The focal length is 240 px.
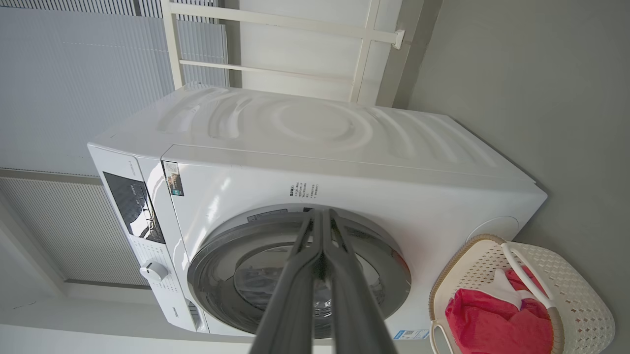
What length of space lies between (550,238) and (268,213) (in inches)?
20.79

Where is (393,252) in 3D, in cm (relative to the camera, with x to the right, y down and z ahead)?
(15.3, 11.3, 47.0)

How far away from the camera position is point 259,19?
1011 millimetres

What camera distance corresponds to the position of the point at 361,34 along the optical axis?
1.088 metres

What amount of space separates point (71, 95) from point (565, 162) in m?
1.905

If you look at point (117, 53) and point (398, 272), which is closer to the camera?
point (398, 272)

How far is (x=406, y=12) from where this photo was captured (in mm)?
1053

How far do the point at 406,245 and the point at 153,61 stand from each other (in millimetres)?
1366

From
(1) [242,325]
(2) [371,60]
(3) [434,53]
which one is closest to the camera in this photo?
(1) [242,325]

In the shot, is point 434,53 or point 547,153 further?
point 434,53

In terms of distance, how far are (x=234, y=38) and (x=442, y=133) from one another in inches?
41.19

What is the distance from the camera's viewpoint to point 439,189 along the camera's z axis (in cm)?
42.3

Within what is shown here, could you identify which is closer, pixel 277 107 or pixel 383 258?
pixel 383 258

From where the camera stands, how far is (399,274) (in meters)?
0.498

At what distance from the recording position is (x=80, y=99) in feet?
3.962

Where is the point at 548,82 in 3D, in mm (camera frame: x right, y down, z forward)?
(469, -225, 471)

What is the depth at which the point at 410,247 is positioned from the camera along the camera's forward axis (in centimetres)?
50.7

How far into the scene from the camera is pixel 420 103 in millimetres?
1032

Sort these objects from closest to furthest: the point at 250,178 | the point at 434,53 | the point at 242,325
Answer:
the point at 250,178 < the point at 242,325 < the point at 434,53

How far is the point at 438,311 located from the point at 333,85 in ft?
3.676

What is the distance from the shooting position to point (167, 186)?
41.7 cm

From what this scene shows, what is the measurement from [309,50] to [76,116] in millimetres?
1273

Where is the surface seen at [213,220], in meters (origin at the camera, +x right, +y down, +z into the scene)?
(-0.190, 0.048, 0.458)
